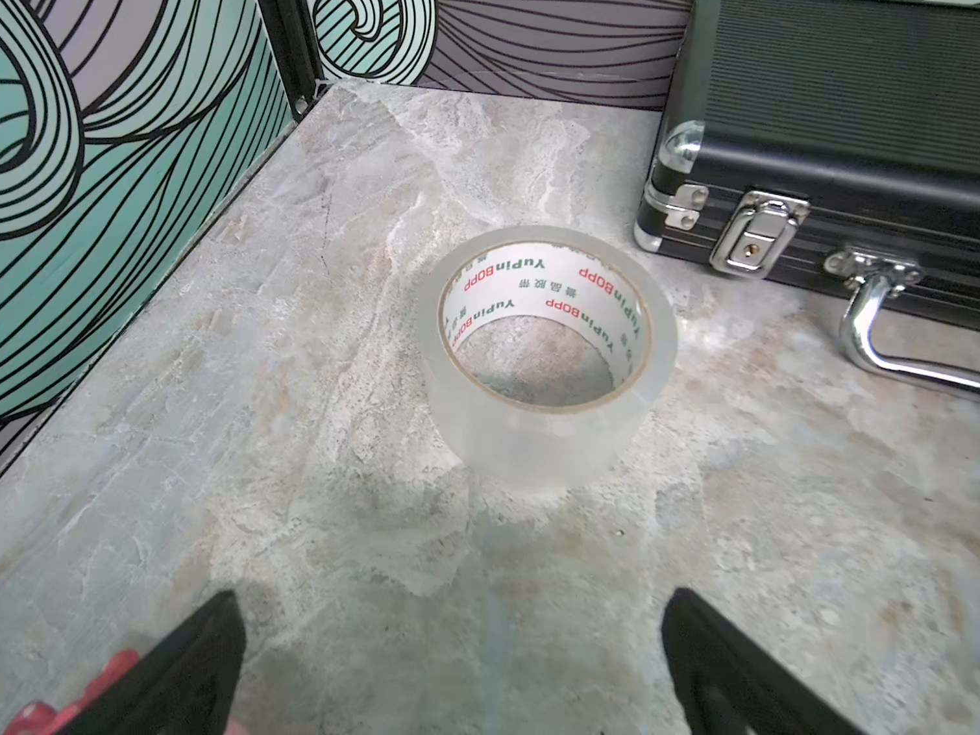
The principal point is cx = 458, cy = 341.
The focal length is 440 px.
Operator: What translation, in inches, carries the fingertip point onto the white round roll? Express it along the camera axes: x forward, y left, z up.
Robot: (4.2, -1.3, 3.4)
